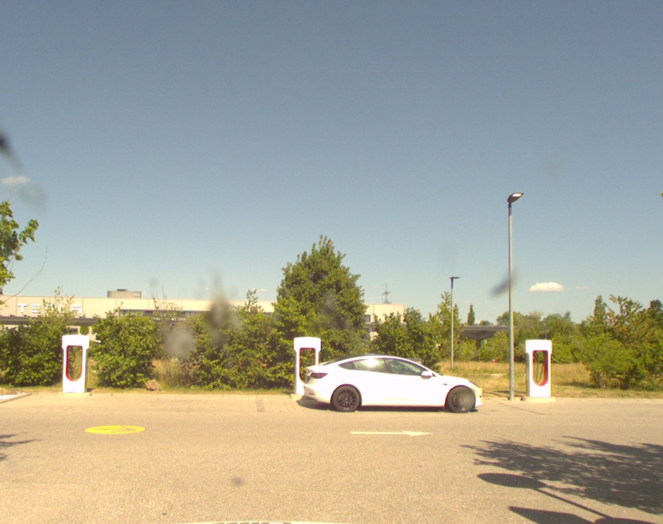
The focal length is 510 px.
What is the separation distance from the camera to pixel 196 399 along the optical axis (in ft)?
45.4

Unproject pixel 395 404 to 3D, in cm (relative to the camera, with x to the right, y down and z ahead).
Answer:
(154, 360, 1305)

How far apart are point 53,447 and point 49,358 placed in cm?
1109

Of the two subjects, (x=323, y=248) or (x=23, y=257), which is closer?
(x=23, y=257)

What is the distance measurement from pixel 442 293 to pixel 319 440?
34.4m

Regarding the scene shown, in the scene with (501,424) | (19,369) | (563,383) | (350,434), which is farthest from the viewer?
(563,383)

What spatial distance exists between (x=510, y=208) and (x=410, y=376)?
263 inches

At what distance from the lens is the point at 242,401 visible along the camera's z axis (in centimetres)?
1366

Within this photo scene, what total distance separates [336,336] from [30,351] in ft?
36.5

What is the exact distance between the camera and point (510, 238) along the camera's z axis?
16.9m

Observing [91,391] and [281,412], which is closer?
[281,412]

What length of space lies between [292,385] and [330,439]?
9714mm

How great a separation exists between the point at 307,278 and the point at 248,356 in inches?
186

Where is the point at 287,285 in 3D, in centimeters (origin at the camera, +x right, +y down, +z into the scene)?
(-199, 100, 2154)

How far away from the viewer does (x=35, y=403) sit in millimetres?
11925

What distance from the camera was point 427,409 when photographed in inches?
528

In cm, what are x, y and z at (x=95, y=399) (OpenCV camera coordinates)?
(-664, 378, 1307)

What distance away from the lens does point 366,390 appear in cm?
1286

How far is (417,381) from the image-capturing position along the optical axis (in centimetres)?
1312

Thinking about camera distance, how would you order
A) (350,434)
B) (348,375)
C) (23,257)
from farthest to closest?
1. (23,257)
2. (348,375)
3. (350,434)

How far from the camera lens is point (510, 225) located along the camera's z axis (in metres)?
17.0

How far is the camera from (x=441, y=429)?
9.64m

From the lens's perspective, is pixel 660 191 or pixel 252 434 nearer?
pixel 660 191
